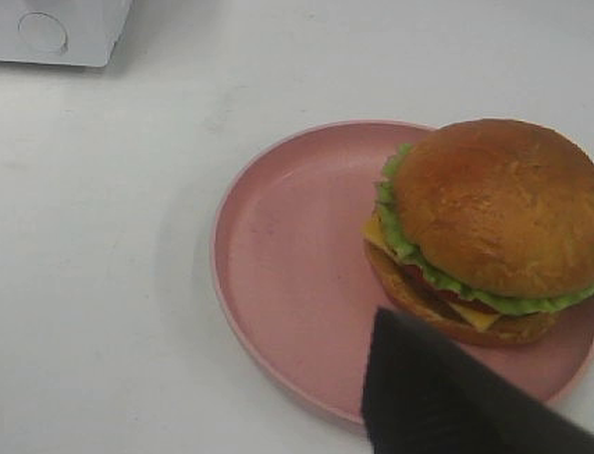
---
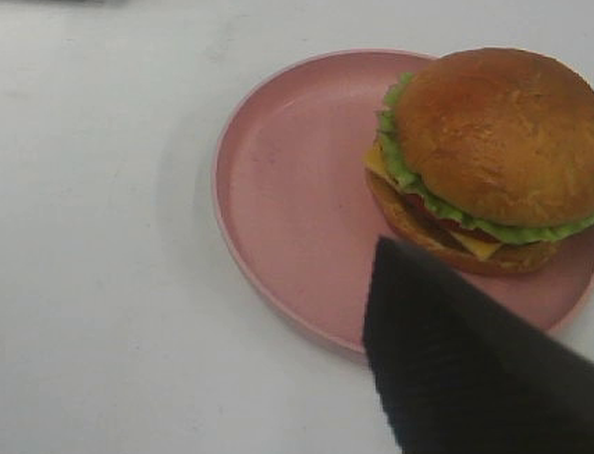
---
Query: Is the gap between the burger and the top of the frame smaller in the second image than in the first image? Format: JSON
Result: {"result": "yes"}
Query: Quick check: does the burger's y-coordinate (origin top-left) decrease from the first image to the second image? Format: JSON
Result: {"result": "yes"}
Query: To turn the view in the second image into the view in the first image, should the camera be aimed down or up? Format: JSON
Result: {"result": "up"}
